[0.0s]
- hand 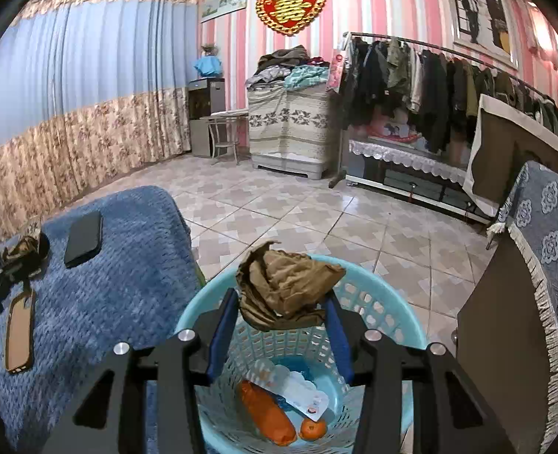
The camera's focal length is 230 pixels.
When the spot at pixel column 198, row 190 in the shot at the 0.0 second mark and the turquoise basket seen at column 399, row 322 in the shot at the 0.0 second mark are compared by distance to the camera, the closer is the turquoise basket seen at column 399, row 322 in the shot at the 0.0 second mark.
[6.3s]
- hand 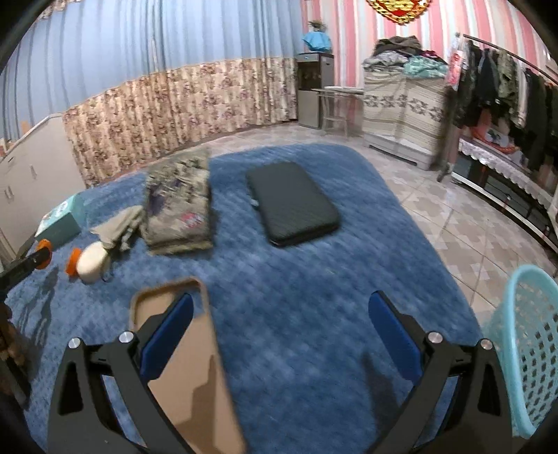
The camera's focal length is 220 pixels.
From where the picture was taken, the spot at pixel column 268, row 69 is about 2.1 meters away.
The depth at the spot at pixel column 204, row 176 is 0.2 meters.
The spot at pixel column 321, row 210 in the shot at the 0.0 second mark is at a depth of 1.5 meters.
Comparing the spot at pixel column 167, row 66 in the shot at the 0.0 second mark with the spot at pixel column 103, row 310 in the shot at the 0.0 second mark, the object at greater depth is the spot at pixel column 167, row 66 in the shot at the 0.0 second mark.
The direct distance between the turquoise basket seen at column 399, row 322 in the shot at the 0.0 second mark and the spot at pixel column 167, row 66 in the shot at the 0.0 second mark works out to 3.2 meters.
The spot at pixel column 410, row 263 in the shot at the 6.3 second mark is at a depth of 0.2 meters.
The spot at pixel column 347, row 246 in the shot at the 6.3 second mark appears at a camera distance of 0.2 meters.
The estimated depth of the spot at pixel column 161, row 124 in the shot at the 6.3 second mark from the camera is 1.8 meters.
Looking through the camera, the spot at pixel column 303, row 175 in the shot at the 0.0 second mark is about 2.1 meters away.
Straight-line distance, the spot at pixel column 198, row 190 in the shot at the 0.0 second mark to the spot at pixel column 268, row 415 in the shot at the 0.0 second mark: 1.8 meters.
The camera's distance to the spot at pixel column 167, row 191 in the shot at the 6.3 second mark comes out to 0.2 meters.
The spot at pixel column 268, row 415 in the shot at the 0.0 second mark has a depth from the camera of 0.3 meters.
